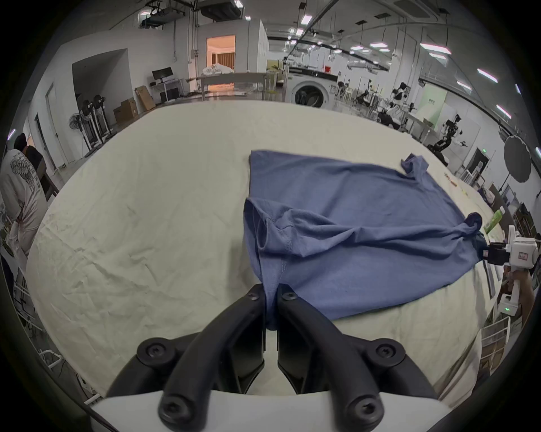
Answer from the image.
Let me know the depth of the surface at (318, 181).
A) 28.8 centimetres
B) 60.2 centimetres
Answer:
A
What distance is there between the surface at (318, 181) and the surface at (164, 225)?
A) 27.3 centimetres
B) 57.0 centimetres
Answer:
A
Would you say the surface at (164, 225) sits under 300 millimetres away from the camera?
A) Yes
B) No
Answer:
A
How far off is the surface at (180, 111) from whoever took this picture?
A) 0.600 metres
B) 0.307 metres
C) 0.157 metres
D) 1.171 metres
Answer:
A
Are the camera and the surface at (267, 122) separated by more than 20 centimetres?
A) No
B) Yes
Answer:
B
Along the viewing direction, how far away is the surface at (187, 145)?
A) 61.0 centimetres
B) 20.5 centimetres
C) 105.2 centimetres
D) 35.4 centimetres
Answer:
D
